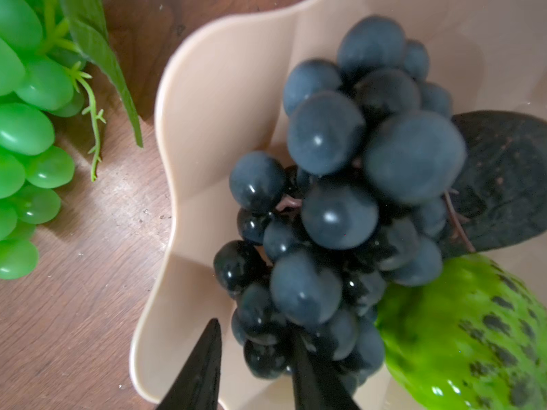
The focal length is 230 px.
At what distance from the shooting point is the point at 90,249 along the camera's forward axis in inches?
5.20

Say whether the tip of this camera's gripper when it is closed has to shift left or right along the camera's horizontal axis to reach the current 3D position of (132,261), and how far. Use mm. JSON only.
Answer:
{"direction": "left", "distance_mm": 82}

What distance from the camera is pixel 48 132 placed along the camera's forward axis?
8.8cm

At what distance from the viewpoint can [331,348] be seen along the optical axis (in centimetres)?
7.5

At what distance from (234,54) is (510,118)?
10.6 cm

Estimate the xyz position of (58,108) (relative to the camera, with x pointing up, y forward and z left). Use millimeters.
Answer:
(39, 92, 92)

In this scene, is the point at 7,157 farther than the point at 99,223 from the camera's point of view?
No

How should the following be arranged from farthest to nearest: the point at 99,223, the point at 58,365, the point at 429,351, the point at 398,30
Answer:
1. the point at 58,365
2. the point at 99,223
3. the point at 429,351
4. the point at 398,30

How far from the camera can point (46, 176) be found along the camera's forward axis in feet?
0.306

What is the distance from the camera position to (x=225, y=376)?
113mm

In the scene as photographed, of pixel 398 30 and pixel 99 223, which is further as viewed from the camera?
pixel 99 223

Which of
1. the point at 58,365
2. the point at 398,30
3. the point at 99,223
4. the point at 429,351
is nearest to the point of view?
the point at 398,30

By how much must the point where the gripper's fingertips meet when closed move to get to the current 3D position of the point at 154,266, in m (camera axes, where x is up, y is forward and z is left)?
(0.014, 0.046, 0.070)

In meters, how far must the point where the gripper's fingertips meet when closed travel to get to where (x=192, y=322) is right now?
0.031

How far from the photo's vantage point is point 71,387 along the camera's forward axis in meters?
0.159

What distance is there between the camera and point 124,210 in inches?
5.04

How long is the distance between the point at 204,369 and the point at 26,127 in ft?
0.341

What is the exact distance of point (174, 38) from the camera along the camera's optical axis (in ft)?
0.355

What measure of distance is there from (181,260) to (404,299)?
101 millimetres

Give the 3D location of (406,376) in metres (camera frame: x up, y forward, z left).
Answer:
(-0.069, 0.103, -0.057)

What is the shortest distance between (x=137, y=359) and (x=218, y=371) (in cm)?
3.0

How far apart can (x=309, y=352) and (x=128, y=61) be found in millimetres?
140

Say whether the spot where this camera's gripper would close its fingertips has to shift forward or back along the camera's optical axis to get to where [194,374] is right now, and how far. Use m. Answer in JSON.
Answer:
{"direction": "back", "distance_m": 0.030}

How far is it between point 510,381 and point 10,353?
267mm

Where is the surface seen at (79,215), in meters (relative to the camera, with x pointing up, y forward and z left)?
(-0.006, 0.125, 0.111)

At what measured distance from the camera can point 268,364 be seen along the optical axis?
0.085 meters

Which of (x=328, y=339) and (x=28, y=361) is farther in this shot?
(x=28, y=361)
